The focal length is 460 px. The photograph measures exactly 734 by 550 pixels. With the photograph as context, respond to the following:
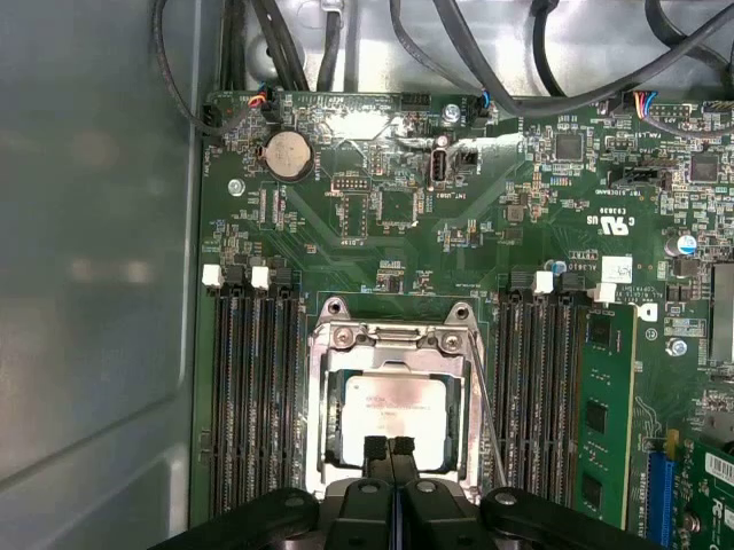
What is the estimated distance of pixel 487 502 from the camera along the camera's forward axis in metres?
0.107

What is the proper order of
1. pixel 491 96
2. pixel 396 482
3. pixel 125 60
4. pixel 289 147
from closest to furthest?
pixel 396 482, pixel 125 60, pixel 491 96, pixel 289 147

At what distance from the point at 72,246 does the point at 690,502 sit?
0.234m

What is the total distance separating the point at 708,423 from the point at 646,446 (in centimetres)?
3.1

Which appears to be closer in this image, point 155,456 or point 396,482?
point 396,482

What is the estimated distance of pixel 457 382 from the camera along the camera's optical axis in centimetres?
19.5

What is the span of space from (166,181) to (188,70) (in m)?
0.053

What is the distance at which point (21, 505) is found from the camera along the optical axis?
112mm

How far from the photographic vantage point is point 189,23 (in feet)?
0.627

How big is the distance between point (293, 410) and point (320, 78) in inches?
6.07

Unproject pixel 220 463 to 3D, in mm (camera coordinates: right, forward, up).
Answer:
(-64, 201, -81)

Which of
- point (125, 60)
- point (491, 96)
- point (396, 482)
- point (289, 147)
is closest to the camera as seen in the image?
point (396, 482)

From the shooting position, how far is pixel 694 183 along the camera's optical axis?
19.5 centimetres

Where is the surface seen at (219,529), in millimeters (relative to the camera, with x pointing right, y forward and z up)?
(-30, 94, -52)

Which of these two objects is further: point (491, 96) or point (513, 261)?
point (513, 261)

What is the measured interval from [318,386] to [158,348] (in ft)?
0.220

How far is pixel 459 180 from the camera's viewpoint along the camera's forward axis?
0.655ft

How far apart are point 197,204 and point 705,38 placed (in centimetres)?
22.0

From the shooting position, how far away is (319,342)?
0.199m

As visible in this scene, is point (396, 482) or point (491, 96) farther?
point (491, 96)

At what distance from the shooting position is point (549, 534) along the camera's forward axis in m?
0.096

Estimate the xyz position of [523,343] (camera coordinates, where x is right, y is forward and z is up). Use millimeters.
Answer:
(68, 195, -27)

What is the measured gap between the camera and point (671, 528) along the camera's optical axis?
0.185 metres
